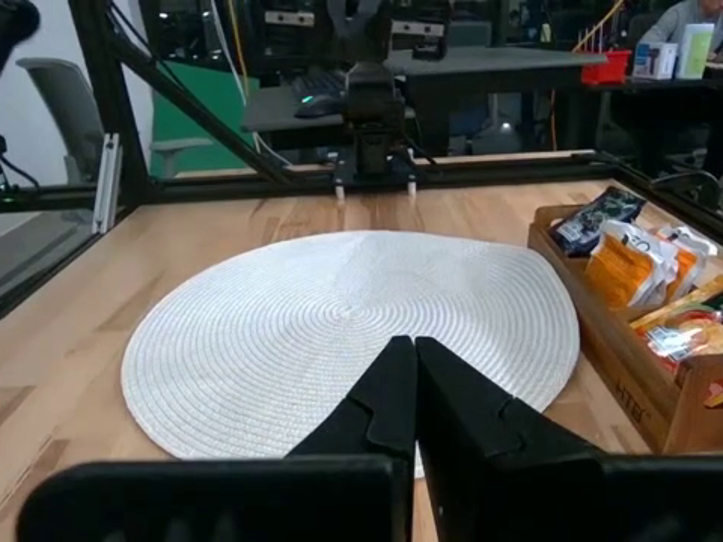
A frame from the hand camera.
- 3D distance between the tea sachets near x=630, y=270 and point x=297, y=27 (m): 0.371
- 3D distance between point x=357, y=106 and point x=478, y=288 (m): 0.348
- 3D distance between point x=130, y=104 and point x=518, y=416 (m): 0.743
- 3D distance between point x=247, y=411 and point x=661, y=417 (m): 0.256
